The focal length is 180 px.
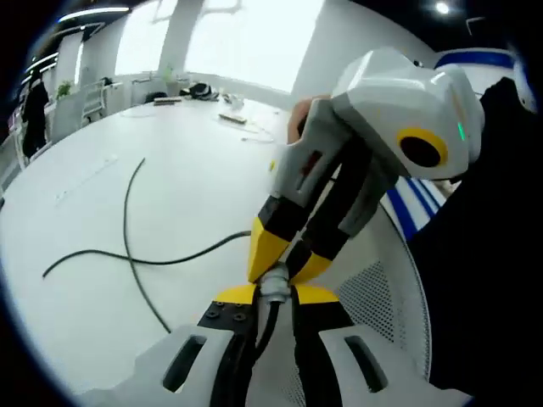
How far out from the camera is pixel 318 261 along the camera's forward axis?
0.122m

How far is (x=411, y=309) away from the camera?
0.110m

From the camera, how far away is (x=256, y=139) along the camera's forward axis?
822 mm

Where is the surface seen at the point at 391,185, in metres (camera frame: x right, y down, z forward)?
(0.089, -0.015, 0.115)

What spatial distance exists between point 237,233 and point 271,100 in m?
2.100

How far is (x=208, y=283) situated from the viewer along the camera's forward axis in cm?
27.8

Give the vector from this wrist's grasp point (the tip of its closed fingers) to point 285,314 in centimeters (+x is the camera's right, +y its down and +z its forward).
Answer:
(1.6, 13.6, 16.1)

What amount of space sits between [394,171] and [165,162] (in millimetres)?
591

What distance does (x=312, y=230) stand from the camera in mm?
130

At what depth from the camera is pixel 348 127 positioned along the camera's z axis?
3.70 inches

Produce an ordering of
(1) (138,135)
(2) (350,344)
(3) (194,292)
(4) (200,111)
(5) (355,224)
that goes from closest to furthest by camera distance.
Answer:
(2) (350,344)
(5) (355,224)
(3) (194,292)
(1) (138,135)
(4) (200,111)

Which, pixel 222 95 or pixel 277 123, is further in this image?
pixel 222 95

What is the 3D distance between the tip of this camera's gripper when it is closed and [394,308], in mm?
126

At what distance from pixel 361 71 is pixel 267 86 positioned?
232.9 centimetres

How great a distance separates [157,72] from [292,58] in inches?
82.57

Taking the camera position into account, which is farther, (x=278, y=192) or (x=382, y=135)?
(x=278, y=192)

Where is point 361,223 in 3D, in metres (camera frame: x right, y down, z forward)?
(0.064, 0.014, 0.122)

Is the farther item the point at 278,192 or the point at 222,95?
the point at 222,95

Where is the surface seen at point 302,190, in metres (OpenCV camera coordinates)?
(0.016, -0.008, 0.102)

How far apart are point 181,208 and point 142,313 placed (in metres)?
0.256

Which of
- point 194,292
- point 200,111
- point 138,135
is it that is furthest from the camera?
point 200,111

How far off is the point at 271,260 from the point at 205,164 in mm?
509

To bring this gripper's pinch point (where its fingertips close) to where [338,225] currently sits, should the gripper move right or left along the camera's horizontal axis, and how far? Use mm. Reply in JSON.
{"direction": "right", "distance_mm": 41}

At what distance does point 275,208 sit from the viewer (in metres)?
0.102

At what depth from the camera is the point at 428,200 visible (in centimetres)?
110.7

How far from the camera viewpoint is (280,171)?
0.098 m

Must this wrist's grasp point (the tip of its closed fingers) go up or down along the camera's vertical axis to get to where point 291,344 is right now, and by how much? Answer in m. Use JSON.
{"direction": "down", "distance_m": 0.177}
